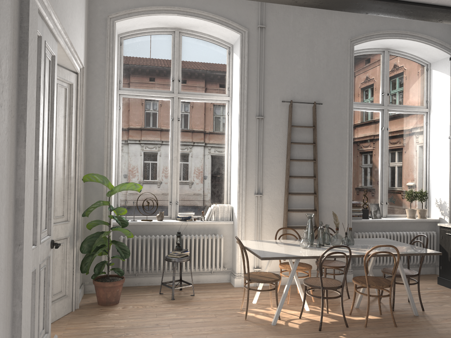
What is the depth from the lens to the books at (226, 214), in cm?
608.8
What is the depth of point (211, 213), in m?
5.99
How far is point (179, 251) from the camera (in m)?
5.36
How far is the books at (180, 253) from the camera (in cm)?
537.3
